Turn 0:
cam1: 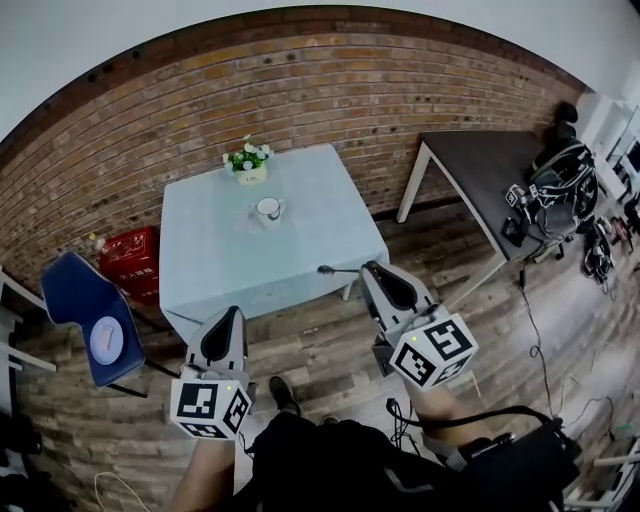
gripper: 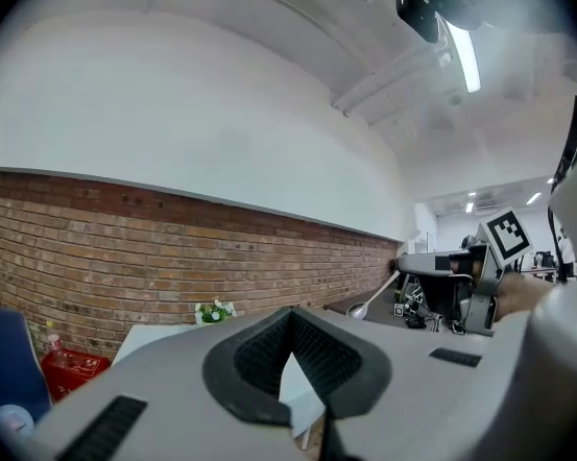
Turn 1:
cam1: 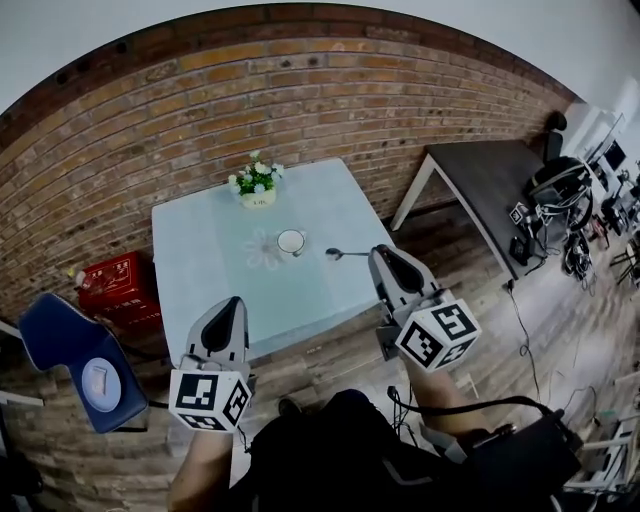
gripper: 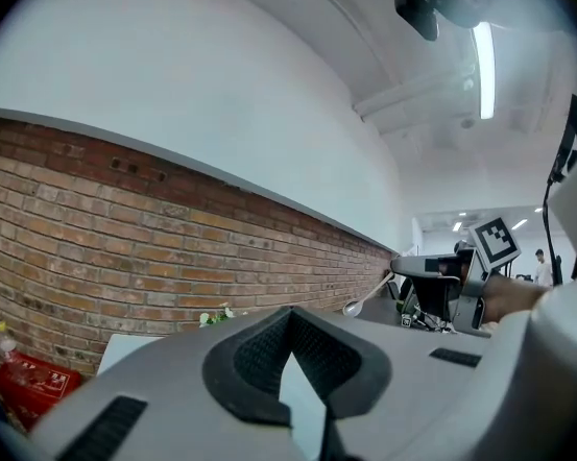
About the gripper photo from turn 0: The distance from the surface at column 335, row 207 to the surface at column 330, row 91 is 142.8 cm.
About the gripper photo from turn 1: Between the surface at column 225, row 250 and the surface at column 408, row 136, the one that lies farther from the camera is the surface at column 408, row 136.
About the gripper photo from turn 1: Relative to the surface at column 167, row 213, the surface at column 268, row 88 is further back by 14.5 cm.
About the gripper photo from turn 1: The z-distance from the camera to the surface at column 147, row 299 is 43.6 cm.
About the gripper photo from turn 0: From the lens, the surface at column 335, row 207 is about 119.4 cm away.
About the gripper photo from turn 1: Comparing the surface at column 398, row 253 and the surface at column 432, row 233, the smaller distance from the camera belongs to the surface at column 398, row 253.
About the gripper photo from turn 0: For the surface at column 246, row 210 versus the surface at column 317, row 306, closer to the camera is the surface at column 246, row 210.
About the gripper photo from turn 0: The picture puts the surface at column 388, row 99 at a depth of 143.5 cm.
